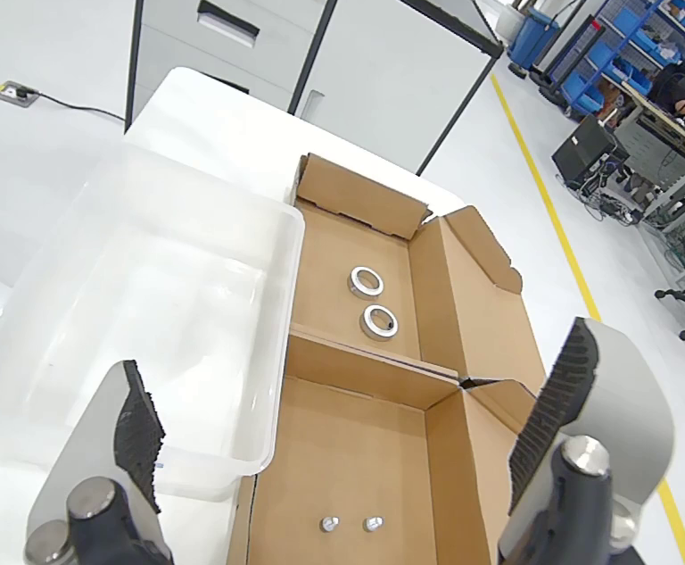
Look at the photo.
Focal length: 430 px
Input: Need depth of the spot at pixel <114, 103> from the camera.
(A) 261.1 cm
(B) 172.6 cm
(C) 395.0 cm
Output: (B)
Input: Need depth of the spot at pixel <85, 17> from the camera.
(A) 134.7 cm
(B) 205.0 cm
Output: (B)
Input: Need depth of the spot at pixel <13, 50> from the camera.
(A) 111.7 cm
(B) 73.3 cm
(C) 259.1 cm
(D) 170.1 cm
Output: (D)
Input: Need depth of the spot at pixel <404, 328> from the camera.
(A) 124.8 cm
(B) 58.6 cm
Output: (B)
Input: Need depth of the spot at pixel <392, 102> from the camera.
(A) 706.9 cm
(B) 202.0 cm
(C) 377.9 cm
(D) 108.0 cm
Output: (D)
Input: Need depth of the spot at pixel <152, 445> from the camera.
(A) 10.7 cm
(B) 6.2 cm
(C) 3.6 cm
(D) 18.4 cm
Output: (A)
